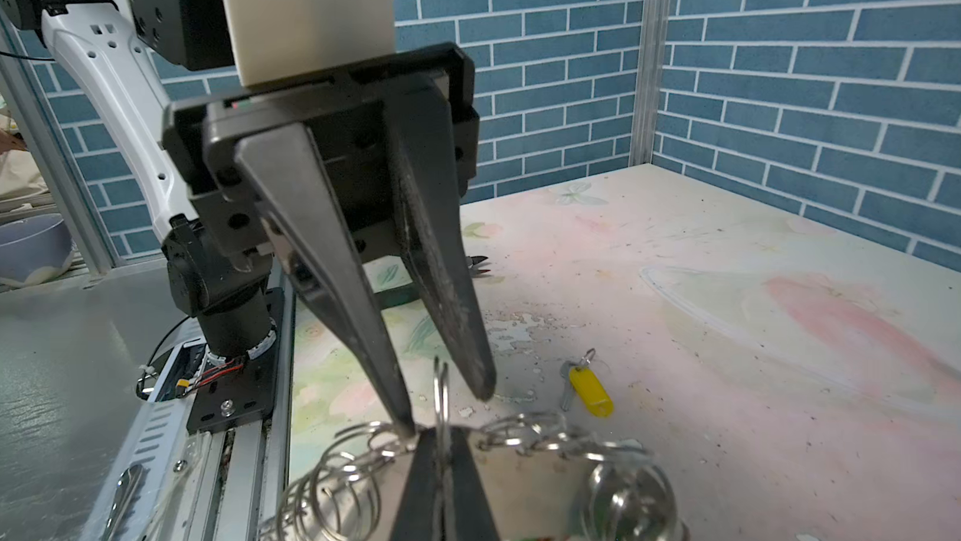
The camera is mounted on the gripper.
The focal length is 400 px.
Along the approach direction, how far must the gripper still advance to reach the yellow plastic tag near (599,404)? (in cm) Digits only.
16.6
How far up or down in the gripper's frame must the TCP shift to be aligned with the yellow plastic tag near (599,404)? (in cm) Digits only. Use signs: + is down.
18.6
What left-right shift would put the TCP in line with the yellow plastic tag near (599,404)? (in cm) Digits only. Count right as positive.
13.5
